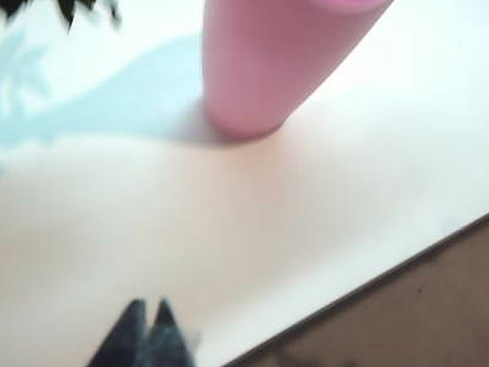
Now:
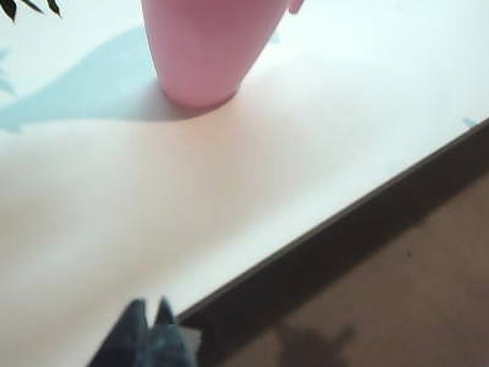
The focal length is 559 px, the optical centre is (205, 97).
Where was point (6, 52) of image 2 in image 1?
[46, 48]
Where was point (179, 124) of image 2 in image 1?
[221, 152]
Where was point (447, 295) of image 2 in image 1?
[455, 338]
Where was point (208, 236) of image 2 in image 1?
[248, 286]
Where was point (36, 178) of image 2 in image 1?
[67, 199]
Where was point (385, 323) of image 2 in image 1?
[389, 360]
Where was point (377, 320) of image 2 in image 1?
[380, 356]
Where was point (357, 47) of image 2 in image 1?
[417, 85]
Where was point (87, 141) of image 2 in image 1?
[124, 161]
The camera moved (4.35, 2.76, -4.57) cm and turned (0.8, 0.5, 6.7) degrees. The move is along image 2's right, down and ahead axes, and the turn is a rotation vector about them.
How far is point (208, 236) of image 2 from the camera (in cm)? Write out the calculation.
Match in image 1: (248, 286)
Lens distortion: small
Corrected for the turn = (248, 286) rotated by (-0.8, -0.5, -6.7) degrees = (266, 289)
Parallax in x = 266 - 208 = 58 px
Pixels from centre = 266 - 205 = 61 px
Depth = (focal length * move right - pixels from centre * move ahead) / parallax = (559 * 4.35 - 61 * (-4.57)) / 58 = (2431.65 - (-278.77)) / 58 = 2710.42 / 58 = 46.7 cm
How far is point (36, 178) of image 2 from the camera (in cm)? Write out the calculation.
Match in image 1: (67, 199)
Lens distortion: small
Corrected for the turn = (67, 199) rotated by (-0.8, -0.5, -6.7) degrees = (75, 223)
Parallax in y = 223 - 178 = 45 px
Pixels from centre = 223 - 97 = 126 px
Depth = (focal length * move down - pixels from centre * move ahead) / parallax = (559 * 2.76 - 126 * (-4.57)) / 45 = (1542.84 - (-575.82)) / 45 = 2118.66 / 45 = 47.1 cm
